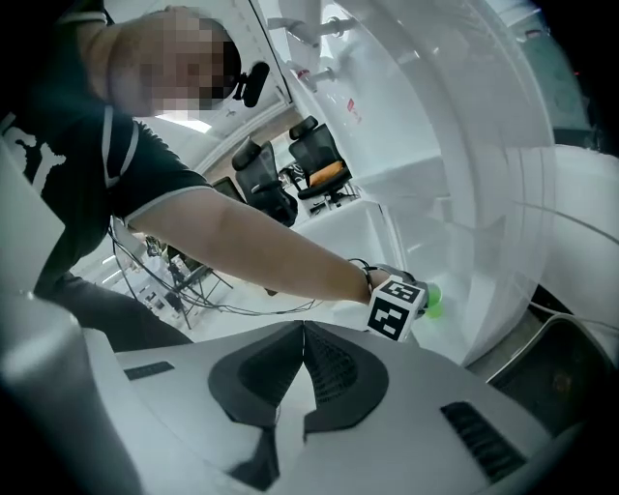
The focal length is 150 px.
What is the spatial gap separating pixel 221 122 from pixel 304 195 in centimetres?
305.8

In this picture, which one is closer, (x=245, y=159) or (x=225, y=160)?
(x=245, y=159)

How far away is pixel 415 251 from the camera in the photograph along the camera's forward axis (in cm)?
34.7

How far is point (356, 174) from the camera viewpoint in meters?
0.298

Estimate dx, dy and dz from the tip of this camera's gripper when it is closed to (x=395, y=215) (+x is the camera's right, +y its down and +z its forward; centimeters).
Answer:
(22.2, -13.6, 21.9)

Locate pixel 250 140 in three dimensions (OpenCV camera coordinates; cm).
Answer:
(-46.0, -87.3, 98.0)

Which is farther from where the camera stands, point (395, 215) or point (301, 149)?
point (301, 149)

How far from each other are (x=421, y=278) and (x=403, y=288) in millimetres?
267

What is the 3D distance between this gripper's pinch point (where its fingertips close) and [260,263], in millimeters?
90

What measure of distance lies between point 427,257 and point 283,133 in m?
3.456

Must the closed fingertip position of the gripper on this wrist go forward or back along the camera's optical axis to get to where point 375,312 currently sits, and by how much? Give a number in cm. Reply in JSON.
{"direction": "forward", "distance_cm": 9.8}

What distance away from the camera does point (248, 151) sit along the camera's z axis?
3.427ft

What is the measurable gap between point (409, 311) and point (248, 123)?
12.506ft

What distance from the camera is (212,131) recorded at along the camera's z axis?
227.2 centimetres

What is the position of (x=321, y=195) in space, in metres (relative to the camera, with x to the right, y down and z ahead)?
(0.110, -0.429, 1.144)

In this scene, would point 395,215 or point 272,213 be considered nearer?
point 395,215

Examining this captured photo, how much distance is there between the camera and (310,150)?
138.3 cm

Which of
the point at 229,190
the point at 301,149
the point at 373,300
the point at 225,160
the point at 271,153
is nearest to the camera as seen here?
the point at 373,300

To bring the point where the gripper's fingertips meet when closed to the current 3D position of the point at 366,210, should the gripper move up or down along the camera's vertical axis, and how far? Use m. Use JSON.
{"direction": "up", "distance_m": 0.150}

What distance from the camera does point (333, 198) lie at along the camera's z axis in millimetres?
1259

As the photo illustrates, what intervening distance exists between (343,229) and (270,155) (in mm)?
989

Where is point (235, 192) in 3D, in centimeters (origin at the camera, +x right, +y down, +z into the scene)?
(-65.9, -50.8, 120.5)

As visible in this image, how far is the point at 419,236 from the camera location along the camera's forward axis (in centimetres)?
33.0

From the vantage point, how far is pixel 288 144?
2.712 metres

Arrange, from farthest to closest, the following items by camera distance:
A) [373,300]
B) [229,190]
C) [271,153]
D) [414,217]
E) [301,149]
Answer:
[301,149], [229,190], [271,153], [414,217], [373,300]

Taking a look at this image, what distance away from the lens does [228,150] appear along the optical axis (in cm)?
294.9
